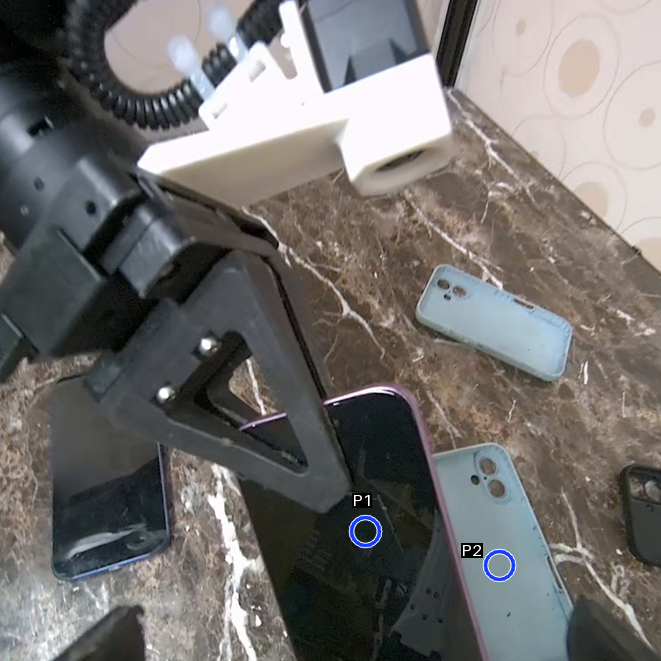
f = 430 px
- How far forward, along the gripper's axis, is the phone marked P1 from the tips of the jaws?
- about 5.2 centimeters
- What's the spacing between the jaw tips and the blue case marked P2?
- about 25.2 centimeters
